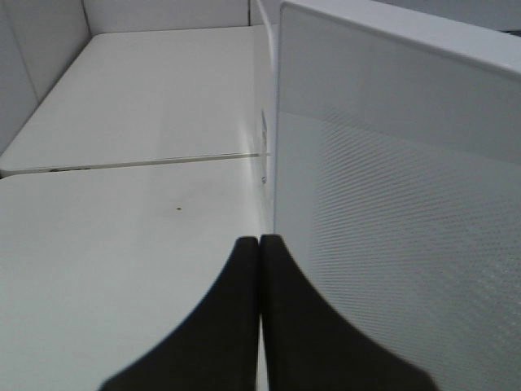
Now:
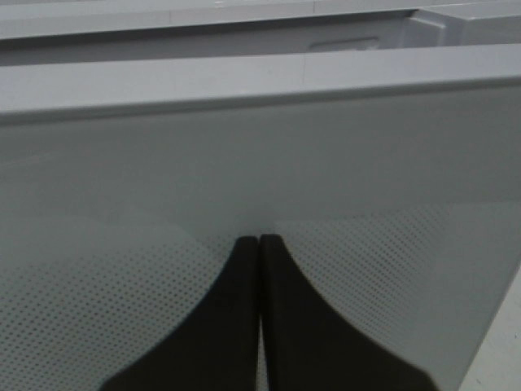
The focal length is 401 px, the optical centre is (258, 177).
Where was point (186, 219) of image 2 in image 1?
out of view
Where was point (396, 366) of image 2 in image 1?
on the gripper
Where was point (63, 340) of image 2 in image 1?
out of view
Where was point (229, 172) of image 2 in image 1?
out of view
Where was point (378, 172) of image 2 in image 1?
out of view
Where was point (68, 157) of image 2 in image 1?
out of view
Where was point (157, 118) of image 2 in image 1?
out of view
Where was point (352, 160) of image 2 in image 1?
out of view
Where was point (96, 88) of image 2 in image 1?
out of view
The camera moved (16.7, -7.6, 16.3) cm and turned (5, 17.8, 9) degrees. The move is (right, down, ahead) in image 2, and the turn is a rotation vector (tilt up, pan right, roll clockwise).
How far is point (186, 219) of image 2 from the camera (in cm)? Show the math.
Same point in image 1: out of view, so can't triangulate
Depth by eye ≈ 11.5 cm
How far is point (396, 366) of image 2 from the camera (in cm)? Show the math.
Same point in image 1: it moves with the camera, so can't triangulate
Depth by eye ≈ 6.0 cm
